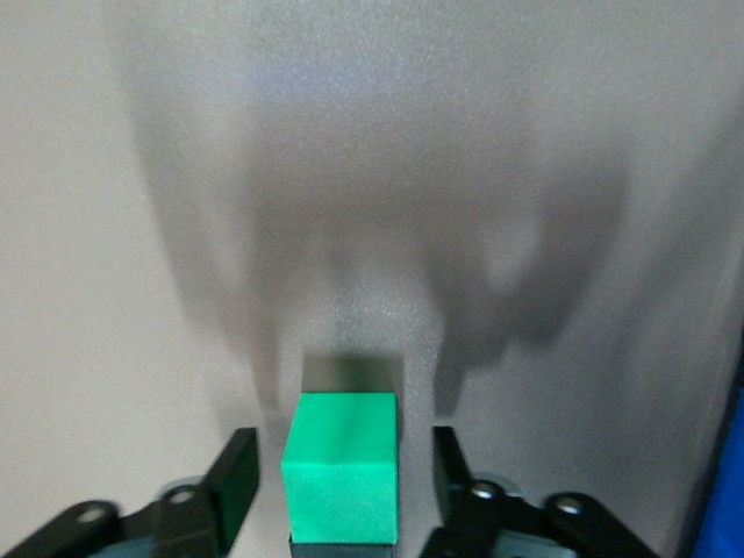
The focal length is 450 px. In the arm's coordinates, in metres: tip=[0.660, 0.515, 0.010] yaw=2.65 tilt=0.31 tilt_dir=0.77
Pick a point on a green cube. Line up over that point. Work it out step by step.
Green cube: at (340, 462)
Spot straight below the gripper: (345, 444)
Offset right in the picture ~ 0.003 m
Offset up in the picture ~ 0.020 m (as if seen from straight overhead; perspective puts the point's pixel below the landing spot)
Picture right, in the arm's axes = (cos(yaw), sin(yaw)) = (cos(2.65), sin(2.65)) = (-0.882, 0.472)
Picture up, in the arm's axes = (-sin(yaw), cos(yaw)) = (-0.472, -0.882)
Move = offset right * picture right + offset up * picture up = 0.003 * (-0.882, 0.472) + 0.020 * (-0.472, -0.882) = (-0.012, -0.016) m
Target = tip + move = (0.660, 0.515) + (-0.012, -0.016) = (0.648, 0.499) m
Distance to move = sqrt((-0.012)**2 + (-0.016)**2) = 0.02000 m
Already lined up (within 0.02 m)? 0.02000 >= 0.02, so no
